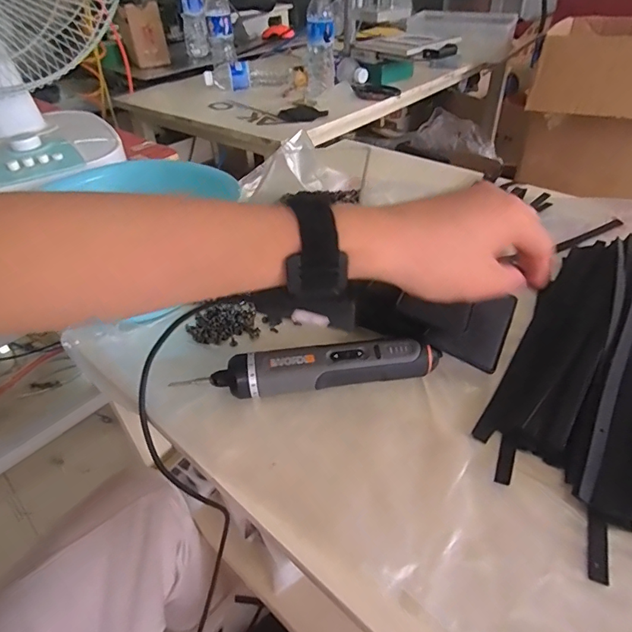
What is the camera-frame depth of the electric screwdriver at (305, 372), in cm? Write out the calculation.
Edges: (170, 384), (440, 355)
Real size across the line of sight ≈ 22.5 cm
Size in the image = √((440 − 170)² + (384 − 355)²) = 272 px
Focal length ≈ 450 px
Distance from the camera = focal length × real size / size in the image = 450 × 22.5 / 272 = 37.2 cm
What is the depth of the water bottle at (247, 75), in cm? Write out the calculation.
Edges: (203, 79), (292, 70)
Real size across the line of sight ≈ 23.0 cm
Size in the image = √((292 − 203)² + (79 − 70)²) = 89 px
Distance from the camera = focal length × real size / size in the image = 450 × 23.0 / 89 = 116.3 cm
